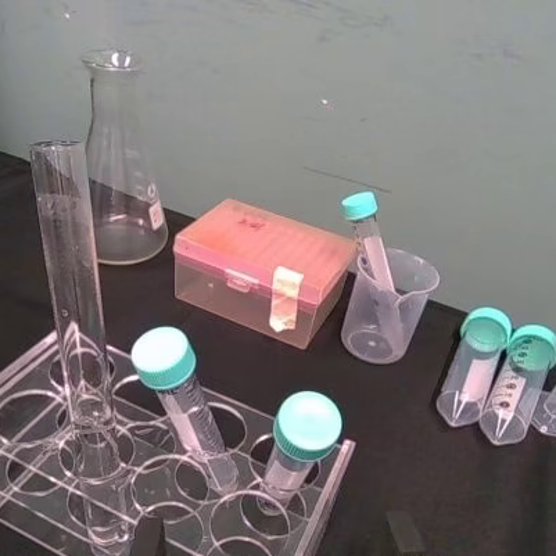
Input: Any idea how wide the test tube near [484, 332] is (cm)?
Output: 3.1 centimetres
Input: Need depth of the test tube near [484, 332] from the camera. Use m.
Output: 0.409 metres
